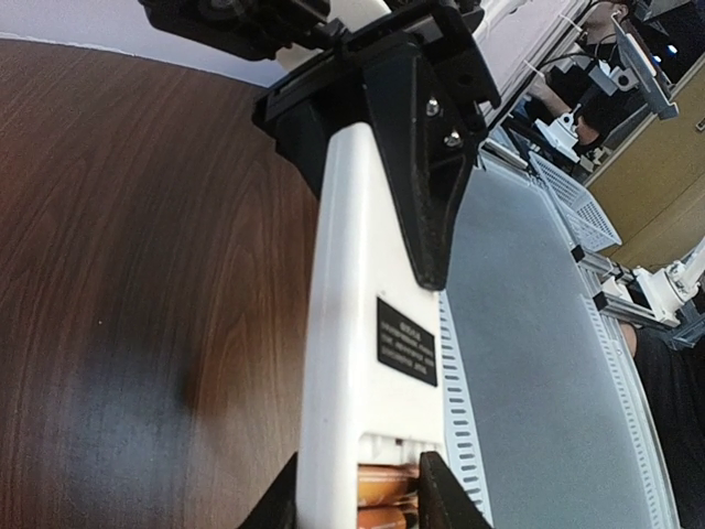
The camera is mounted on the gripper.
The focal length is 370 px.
Prompt: Has pixel (550,273) got more than 900 millimeters of space between it and the camera? (yes/no)
Response: no

Prompt: i need the depth for pixel (296,247)
Reply in plain English.
Response: Approximately 354 millimeters.

Prompt: how far away is pixel (624,241) from the camera in this shot
Reply in plain English.
Response: 2195 millimeters, roughly.

